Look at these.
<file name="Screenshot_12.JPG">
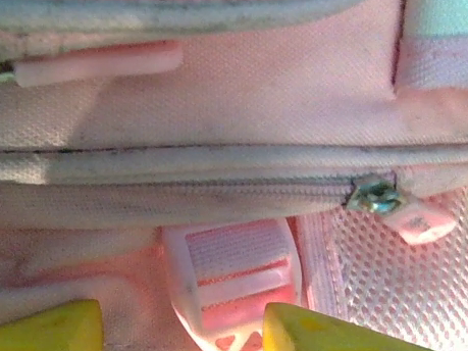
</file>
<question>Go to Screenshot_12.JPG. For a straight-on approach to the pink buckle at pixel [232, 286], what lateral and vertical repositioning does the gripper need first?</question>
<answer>right: 1.1 cm and up: 1.5 cm</answer>
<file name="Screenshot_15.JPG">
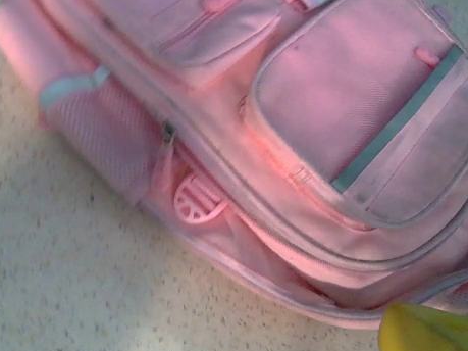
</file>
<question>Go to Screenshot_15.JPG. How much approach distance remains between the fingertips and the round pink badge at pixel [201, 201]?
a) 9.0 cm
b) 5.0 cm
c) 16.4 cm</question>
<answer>c</answer>
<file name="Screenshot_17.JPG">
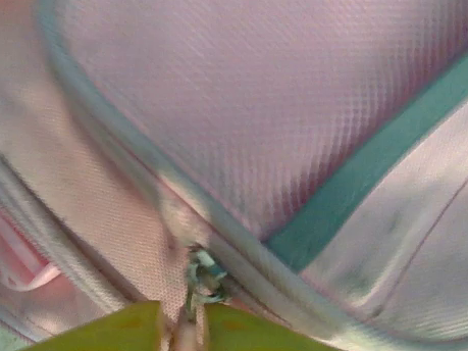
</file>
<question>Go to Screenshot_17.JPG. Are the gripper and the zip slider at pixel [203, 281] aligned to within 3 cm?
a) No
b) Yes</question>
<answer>b</answer>
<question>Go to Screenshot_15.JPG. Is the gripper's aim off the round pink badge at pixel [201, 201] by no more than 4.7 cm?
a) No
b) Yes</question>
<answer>a</answer>
